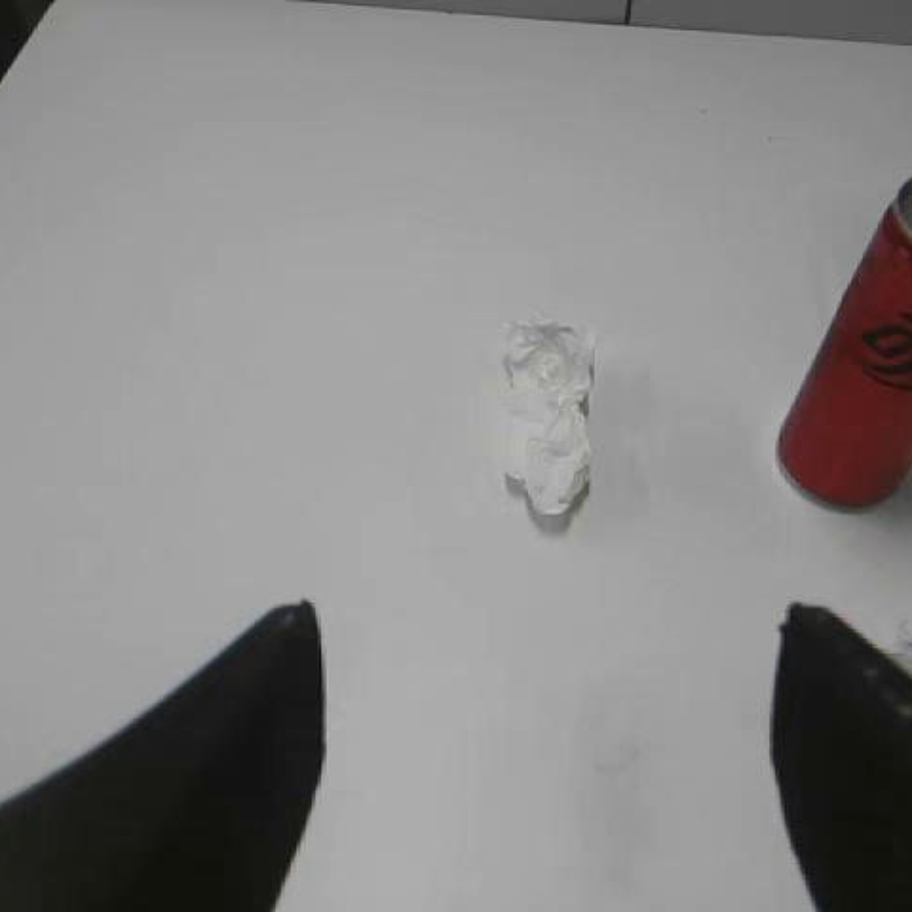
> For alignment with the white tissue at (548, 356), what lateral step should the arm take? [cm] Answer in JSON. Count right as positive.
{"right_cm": 0.5}
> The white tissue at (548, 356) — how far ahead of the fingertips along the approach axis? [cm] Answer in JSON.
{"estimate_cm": 30.9}
